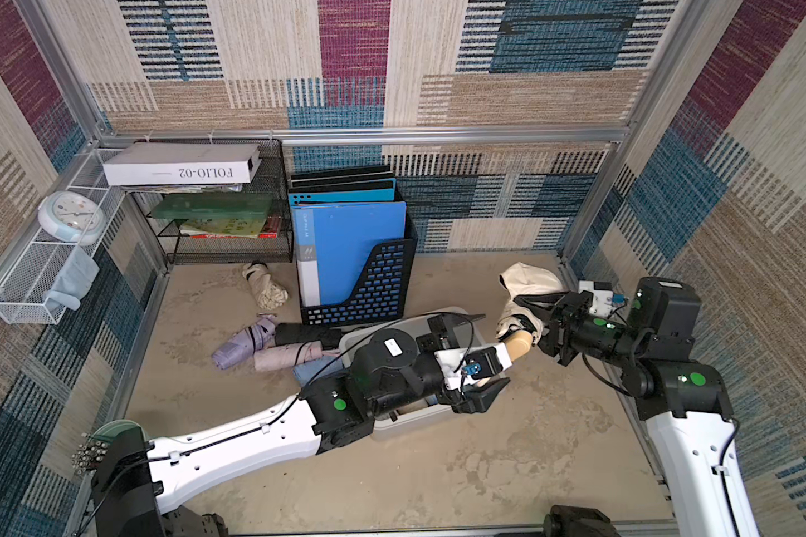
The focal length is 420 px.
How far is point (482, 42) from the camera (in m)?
0.828
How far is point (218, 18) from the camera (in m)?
0.777
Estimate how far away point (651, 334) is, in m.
0.503
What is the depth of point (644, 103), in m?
0.899
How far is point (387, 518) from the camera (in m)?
0.803
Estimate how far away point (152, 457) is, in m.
0.428
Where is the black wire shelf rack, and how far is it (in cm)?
(251, 222), 104.0 cm
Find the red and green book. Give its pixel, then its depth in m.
(269, 228), 1.035 m
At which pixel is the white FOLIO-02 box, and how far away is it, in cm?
(240, 162), 80.6 cm
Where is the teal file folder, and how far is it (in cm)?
(382, 190), 95.6 cm
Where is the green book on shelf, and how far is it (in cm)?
(182, 206), 99.4 cm
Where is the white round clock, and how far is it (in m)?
(76, 218), 0.766 m
